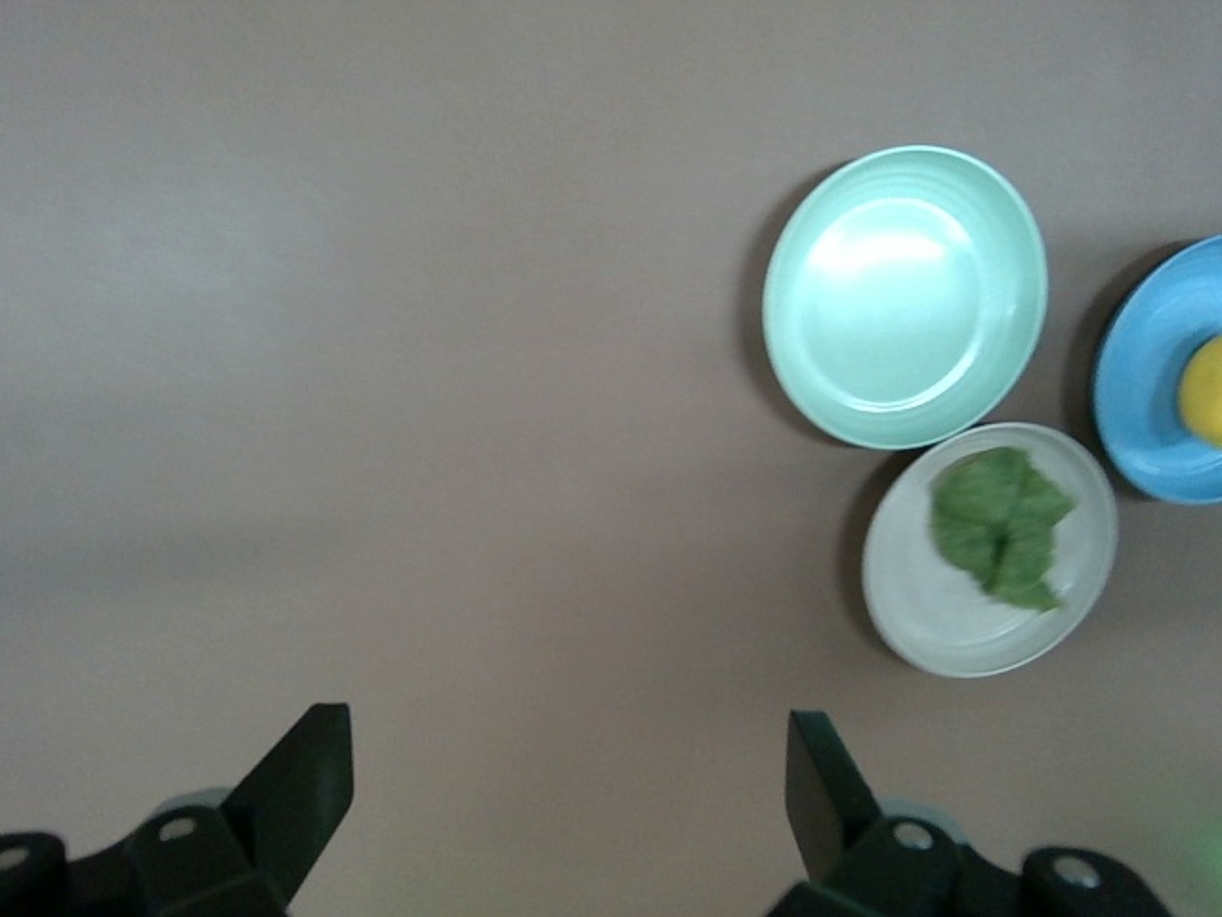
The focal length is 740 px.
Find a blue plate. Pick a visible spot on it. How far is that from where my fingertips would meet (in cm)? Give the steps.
Where the fingertips would meet: at (570, 746), depth ≈ 16.4 cm
Blue plate: at (1169, 316), depth ≈ 53.9 cm
Ahead = object depth − fingertip depth = 53.9 − 16.4 = 37.5 cm
Right of the fingertips ≈ 41.6 cm
Down from the fingertips ≈ -17.3 cm
Distance = √(ahead² + right² + down²) = √(37.5² + 41.6² + (-17.3)²) = 58.6 cm
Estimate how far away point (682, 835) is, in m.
0.589
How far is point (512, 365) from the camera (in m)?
0.492
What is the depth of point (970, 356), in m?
0.522
